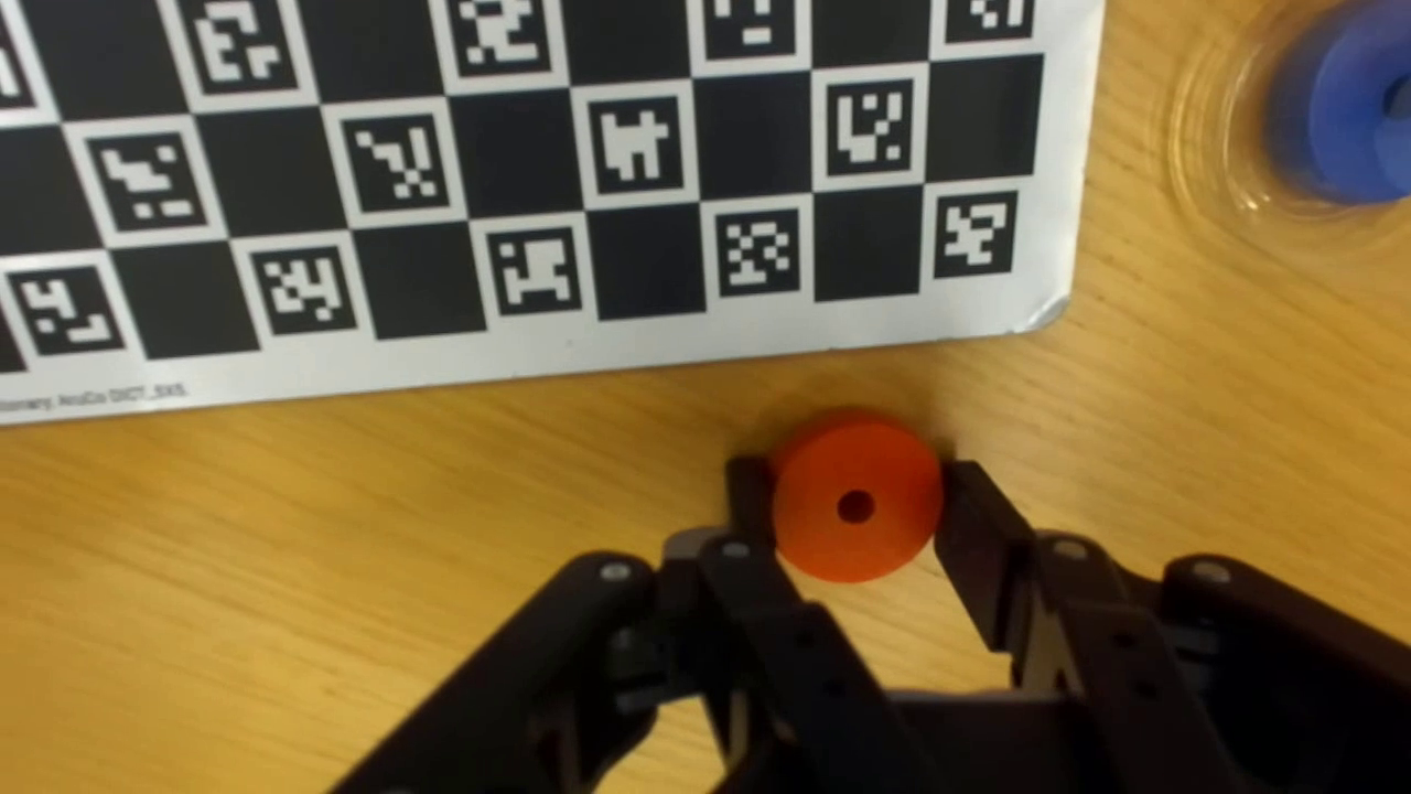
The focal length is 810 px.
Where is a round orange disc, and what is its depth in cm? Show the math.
Pixel: (857, 484)
Opposite edges: (852, 408), (862, 583)
Apparent size = √((862 − 852)² + (583 − 408)²) = 175 px
True size ≈ 3.7 cm
Distance = focal length × true size / apparent size = 810 × 3.7 / 175 = 17.1 cm
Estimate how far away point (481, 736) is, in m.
0.087
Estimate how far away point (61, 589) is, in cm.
16.5
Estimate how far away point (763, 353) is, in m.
0.154
